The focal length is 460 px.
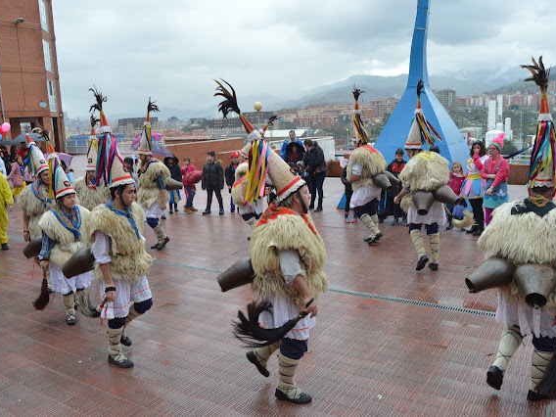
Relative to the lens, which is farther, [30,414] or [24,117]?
[24,117]

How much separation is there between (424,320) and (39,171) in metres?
5.13

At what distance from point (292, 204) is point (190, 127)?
95.5 ft

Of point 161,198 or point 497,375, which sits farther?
point 161,198

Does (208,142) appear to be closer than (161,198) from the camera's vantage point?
No

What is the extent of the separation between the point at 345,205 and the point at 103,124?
324 inches

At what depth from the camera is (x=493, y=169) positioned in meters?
8.22

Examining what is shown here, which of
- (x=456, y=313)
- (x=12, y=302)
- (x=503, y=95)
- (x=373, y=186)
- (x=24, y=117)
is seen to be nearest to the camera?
(x=456, y=313)

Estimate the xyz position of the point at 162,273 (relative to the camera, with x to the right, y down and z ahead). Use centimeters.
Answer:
(-191, 107, 760)

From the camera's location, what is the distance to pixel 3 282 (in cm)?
748

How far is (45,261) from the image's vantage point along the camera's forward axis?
5.34m

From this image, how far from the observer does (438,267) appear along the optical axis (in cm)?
724

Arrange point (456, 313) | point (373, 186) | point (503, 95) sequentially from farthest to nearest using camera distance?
point (503, 95), point (373, 186), point (456, 313)

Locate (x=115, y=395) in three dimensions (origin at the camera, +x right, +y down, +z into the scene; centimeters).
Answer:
(-143, 164, 405)

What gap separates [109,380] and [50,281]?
2.28m

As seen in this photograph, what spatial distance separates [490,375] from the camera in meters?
3.54

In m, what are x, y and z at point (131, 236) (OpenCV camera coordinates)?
(-1.40, 0.27, 4.44)

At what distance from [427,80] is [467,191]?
3.89 meters

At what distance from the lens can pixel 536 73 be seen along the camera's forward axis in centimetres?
375

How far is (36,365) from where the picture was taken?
467 cm

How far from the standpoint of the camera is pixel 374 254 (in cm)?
821

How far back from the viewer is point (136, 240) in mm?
4499

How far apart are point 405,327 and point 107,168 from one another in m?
3.61
